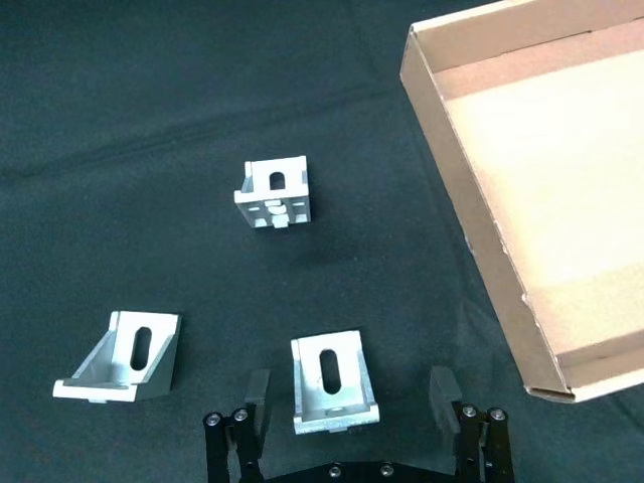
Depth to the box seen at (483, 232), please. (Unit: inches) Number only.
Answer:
7.8
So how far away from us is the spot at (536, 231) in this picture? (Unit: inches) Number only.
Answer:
8.7
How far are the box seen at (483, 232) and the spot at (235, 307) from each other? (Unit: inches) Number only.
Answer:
5.3
